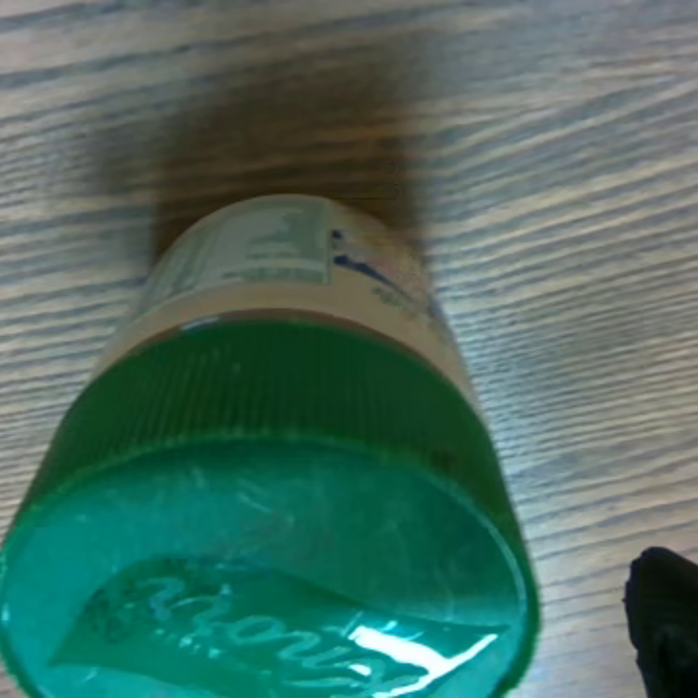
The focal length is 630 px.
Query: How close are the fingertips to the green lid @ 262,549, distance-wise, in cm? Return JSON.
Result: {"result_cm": 3.3}
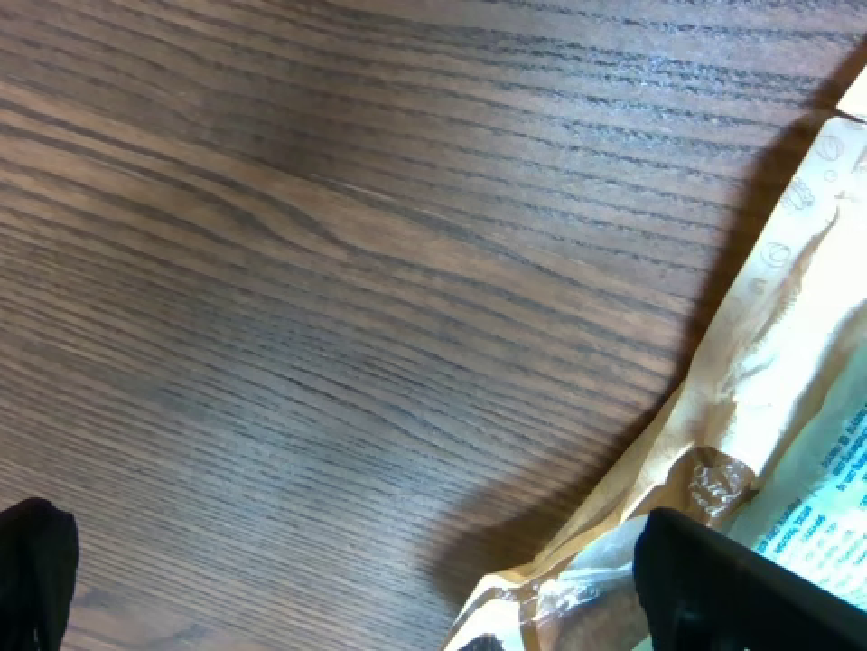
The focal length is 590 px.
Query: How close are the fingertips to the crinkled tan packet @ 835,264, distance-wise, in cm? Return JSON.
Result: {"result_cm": 13.2}
